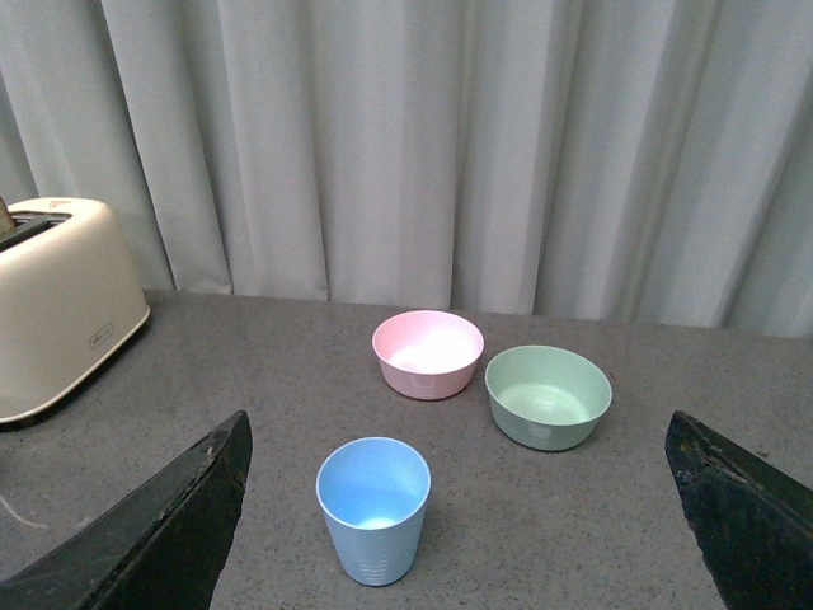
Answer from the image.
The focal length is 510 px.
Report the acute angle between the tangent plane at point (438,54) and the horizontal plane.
89°

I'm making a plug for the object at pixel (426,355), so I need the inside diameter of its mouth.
4.4 inches

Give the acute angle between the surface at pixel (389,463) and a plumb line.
9°

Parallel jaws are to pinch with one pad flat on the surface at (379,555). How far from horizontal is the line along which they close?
8°

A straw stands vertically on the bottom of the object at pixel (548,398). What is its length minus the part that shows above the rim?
1.8 inches

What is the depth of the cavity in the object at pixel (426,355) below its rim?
1.8 inches

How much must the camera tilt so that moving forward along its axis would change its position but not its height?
29°

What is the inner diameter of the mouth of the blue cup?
2.8 inches

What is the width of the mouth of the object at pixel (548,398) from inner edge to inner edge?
4.3 inches

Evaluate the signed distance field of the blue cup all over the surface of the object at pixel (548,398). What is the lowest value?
4.9 inches

